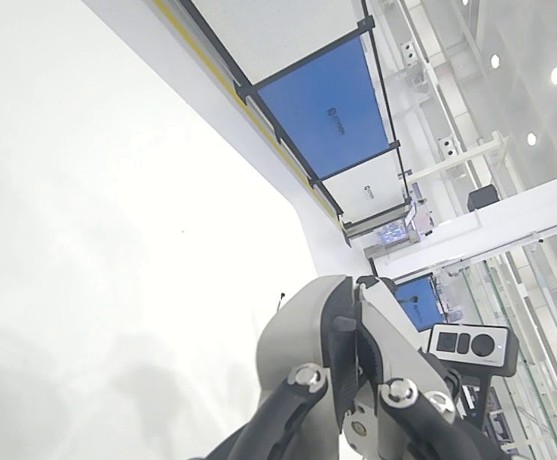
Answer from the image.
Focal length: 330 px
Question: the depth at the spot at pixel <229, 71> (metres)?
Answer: 1.956

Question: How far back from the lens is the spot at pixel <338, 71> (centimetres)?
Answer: 186.6

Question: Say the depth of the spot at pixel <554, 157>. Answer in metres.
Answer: 3.322

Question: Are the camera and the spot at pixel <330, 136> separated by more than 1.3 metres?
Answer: yes

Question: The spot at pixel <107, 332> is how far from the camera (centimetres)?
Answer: 25.2

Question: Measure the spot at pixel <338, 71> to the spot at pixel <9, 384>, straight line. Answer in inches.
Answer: 76.6

